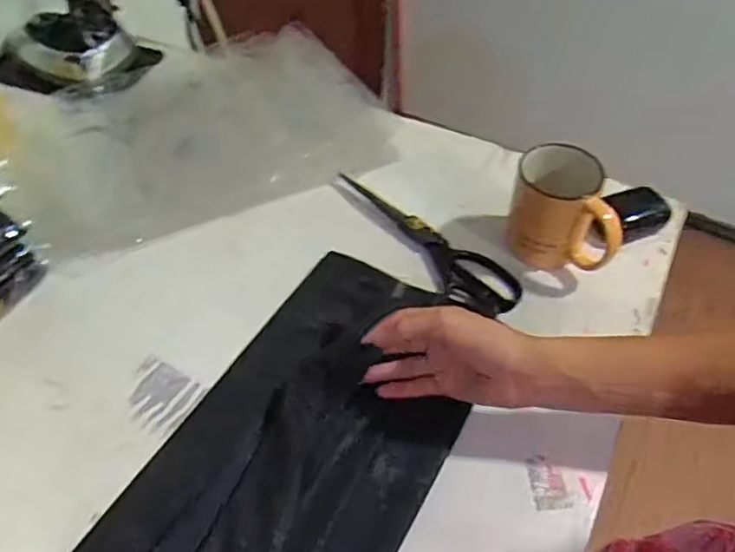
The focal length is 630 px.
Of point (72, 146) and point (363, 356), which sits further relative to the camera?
point (72, 146)

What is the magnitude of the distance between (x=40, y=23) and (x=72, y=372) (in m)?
0.48

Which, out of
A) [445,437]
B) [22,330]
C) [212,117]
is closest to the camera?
[445,437]

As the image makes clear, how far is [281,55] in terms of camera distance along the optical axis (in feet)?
2.70

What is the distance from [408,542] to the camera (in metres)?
0.46

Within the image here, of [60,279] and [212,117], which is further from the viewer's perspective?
[212,117]

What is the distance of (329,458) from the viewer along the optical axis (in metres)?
0.49

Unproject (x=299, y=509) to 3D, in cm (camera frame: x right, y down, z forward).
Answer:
(-5.0, 17.2, 46.3)

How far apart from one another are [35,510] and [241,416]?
0.17 m

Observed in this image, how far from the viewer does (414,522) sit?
0.47 m

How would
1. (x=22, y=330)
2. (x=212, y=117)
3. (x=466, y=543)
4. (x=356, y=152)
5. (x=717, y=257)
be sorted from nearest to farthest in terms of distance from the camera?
(x=466, y=543)
(x=22, y=330)
(x=356, y=152)
(x=212, y=117)
(x=717, y=257)

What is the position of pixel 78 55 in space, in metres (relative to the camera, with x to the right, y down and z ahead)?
(-0.379, -0.288, 0.823)

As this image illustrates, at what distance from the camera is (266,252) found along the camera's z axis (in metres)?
0.63

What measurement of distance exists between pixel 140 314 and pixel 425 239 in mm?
285

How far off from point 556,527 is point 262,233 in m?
0.38

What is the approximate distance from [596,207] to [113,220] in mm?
492

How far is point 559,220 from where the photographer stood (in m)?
0.57

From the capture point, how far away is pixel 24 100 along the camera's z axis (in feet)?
2.79

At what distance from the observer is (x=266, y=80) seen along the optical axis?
82.9cm

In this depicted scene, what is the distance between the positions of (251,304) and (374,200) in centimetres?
17.4

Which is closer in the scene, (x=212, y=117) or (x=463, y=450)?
(x=463, y=450)

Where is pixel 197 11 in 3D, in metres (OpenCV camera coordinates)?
(-0.235, -0.364, 0.866)

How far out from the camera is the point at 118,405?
540mm
